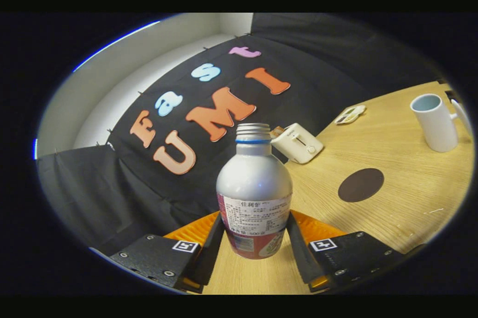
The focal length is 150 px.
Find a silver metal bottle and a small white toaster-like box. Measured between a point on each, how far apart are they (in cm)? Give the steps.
Silver metal bottle: at (254, 181), depth ≈ 10.0 cm
Small white toaster-like box: at (298, 143), depth ≈ 55.4 cm
Difference across the image ≈ 20.2 cm
Depth difference = 55.4 − 10.0 = 45.4 cm
Straight-line distance = √(difference across the image² + depth difference²) = √(20.2² + 45.4²) = 49.7 cm
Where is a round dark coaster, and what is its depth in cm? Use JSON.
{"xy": [361, 185], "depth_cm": 23.4}
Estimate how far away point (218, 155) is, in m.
0.982
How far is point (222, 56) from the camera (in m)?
0.845
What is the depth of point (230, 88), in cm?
88.7
